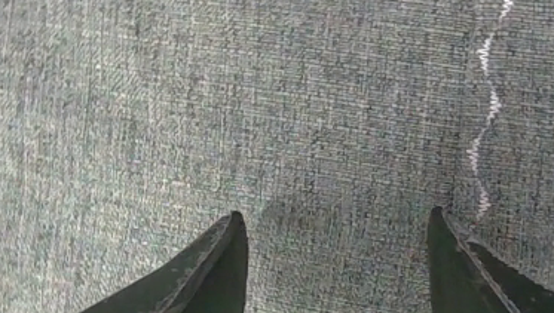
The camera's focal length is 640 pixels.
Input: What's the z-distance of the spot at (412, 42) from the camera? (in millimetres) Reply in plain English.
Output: Relative to the camera, the spot at (412, 42) sits at a depth of 148 millimetres.
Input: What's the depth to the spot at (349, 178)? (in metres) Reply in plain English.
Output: The estimated depth of the spot at (349, 178) from the camera is 0.155 metres.
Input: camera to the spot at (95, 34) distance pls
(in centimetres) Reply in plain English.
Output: The distance from the camera to the spot at (95, 34) is 17.2 centimetres.
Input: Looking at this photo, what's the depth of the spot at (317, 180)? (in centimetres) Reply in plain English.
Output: The spot at (317, 180) sits 15.8 centimetres from the camera.
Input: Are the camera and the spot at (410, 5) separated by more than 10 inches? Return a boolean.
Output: false
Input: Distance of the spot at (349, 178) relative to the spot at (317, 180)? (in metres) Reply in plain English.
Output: A string stretched from the spot at (317, 180) to the spot at (349, 178) would measure 0.008 metres.
